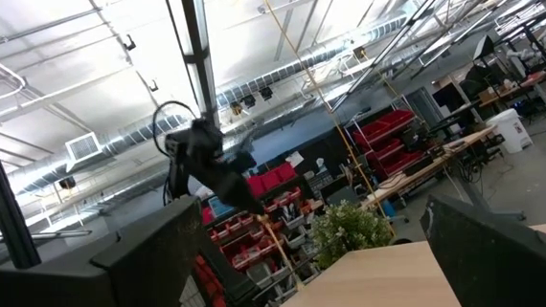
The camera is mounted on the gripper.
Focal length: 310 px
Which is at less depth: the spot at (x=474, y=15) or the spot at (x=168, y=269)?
the spot at (x=168, y=269)
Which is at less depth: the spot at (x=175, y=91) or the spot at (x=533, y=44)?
the spot at (x=175, y=91)
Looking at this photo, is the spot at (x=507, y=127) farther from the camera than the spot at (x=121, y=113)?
yes
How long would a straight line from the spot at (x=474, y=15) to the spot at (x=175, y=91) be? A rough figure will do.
4.5 meters
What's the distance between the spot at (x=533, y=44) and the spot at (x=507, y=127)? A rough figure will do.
1.5 meters
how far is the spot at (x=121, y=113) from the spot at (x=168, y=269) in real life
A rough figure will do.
3.5 meters
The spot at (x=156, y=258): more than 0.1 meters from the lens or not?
no
